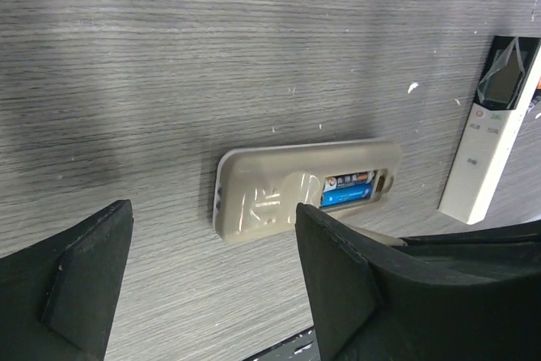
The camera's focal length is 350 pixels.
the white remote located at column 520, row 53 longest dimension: 14.8 cm
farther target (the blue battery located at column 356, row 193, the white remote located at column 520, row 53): the white remote
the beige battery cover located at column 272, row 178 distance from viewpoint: 17.4 cm
